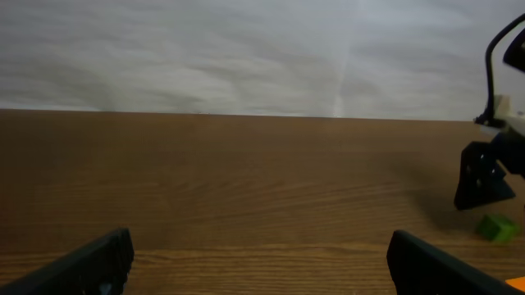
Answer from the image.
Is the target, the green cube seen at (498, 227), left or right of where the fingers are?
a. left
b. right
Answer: b.
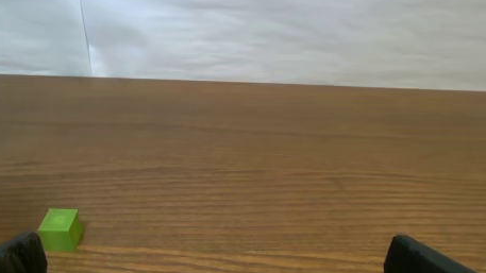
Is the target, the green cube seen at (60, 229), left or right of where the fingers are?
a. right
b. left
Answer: b.
